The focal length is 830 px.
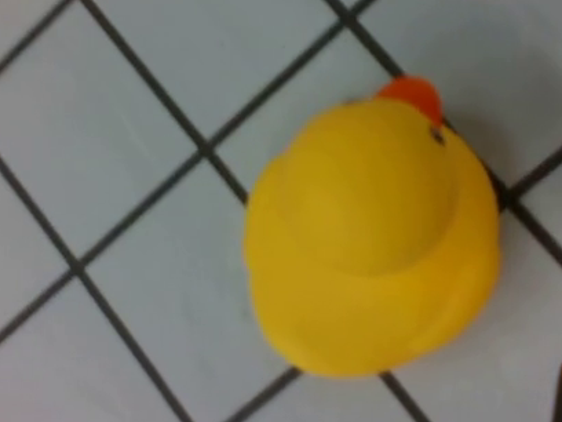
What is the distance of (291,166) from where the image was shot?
0.139 metres

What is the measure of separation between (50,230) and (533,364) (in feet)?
0.368

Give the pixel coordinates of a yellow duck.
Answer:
[371, 243]

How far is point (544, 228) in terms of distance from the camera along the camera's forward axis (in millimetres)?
160

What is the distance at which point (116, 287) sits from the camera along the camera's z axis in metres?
0.191

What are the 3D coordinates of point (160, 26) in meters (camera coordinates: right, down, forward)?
(-0.028, -0.043, 0.192)

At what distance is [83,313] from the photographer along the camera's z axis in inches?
7.61

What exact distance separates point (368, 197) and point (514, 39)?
0.056 meters

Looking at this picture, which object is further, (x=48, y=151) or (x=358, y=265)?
(x=48, y=151)

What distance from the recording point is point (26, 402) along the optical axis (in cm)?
19.6

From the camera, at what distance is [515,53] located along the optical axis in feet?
0.534

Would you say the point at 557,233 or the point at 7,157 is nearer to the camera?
the point at 557,233

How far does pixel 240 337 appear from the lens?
0.181 metres

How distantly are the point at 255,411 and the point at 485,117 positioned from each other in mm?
78

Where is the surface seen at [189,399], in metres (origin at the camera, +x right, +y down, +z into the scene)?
(-0.020, 0.041, 0.184)

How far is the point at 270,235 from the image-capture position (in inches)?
6.16

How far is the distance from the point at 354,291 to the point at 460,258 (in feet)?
0.066

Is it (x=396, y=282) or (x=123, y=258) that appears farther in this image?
(x=123, y=258)
